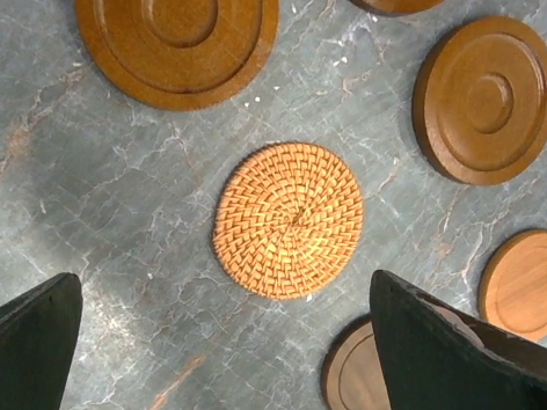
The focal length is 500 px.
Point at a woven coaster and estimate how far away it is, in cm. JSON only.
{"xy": [287, 218], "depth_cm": 30.9}
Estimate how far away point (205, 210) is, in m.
0.300
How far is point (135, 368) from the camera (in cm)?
30.7
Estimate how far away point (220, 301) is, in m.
0.314
